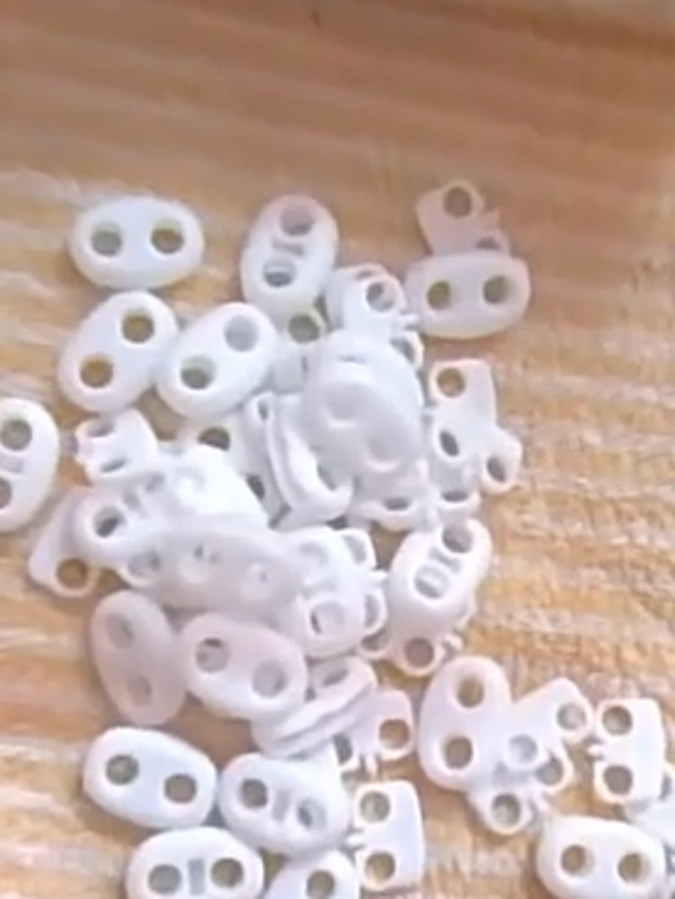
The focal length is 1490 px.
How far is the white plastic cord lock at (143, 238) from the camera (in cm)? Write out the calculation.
Edges: (67, 243), (204, 243)
True span ≈ 2.4 cm
Span in pixels = 204 - 67 = 137 px
Depth = focal length * true span / span in pixels = 1490 * 2.4 / 137 = 26.1 cm
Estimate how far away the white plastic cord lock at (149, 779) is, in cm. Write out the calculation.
Edges: (81, 779), (217, 779)
True span ≈ 2.2 cm
Span in pixels = 217 - 81 = 136 px
Depth = focal length * true span / span in pixels = 1490 * 2.2 / 136 = 24.1 cm
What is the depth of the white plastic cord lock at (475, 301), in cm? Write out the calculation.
Edges: (406, 295), (530, 295)
True span ≈ 2.2 cm
Span in pixels = 530 - 406 = 124 px
Depth = focal length * true span / span in pixels = 1490 * 2.2 / 124 = 26.4 cm
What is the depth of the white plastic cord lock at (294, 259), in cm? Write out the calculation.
Edges: (287, 195), (287, 323)
True span ≈ 2.2 cm
Span in pixels = 323 - 195 = 128 px
Depth = focal length * true span / span in pixels = 1490 * 2.2 / 128 = 25.6 cm
